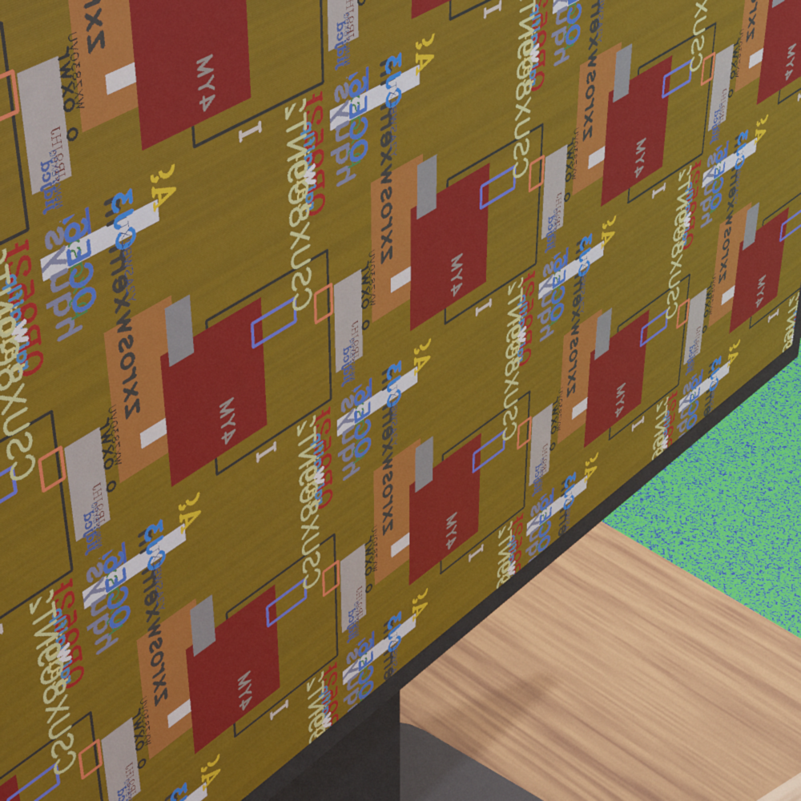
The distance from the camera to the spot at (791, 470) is 82.2 in.
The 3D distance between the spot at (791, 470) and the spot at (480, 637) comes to 49.5 in.
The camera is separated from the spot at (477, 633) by 35.4 in.
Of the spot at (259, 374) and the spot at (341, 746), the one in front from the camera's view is the spot at (259, 374).
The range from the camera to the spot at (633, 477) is 29.7 in.
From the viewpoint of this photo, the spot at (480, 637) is 35.3 in away.
